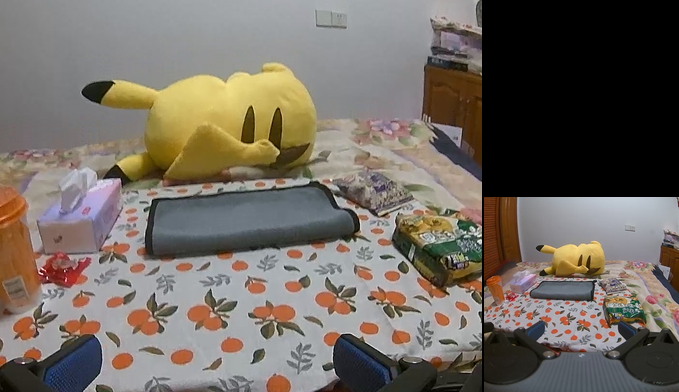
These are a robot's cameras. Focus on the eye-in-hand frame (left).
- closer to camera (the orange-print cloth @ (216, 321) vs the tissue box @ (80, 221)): the orange-print cloth
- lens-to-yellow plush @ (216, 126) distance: 67 centimeters
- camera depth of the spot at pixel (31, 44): 151 centimeters
